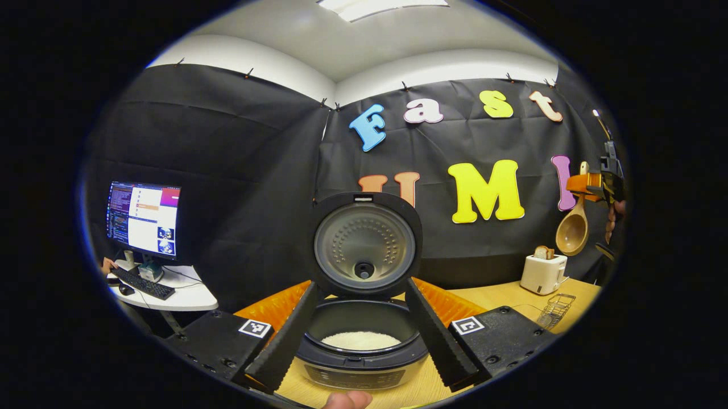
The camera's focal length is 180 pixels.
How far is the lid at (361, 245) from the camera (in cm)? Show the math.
Actual size ≈ 20.3 cm
Endpoints: (313, 245), (420, 245)
Apparent size = 420 - 313 = 107 px
Distance = focal length · actual size / apparent size = 180 · 20.3 / 107 = 34.1 cm
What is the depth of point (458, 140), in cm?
70.7
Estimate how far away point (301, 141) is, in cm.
99.6
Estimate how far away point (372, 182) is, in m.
0.935
